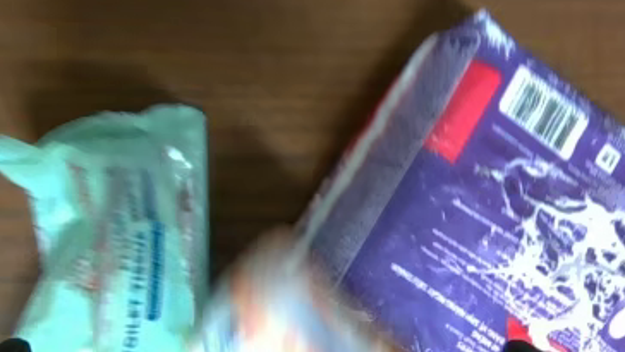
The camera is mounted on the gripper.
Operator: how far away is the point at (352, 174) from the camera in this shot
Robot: 21.0 centimetres
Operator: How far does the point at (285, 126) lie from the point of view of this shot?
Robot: 23.1 centimetres
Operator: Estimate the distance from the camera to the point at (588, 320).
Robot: 20.0 centimetres
